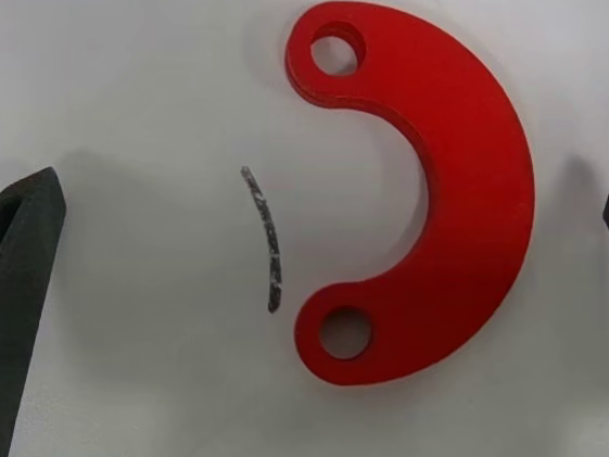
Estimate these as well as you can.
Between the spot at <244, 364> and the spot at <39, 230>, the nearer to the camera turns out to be the spot at <39, 230>.
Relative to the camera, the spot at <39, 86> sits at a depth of 0.128 metres.
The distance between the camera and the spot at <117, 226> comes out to 0.128 metres.
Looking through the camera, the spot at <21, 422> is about 0.125 metres away.
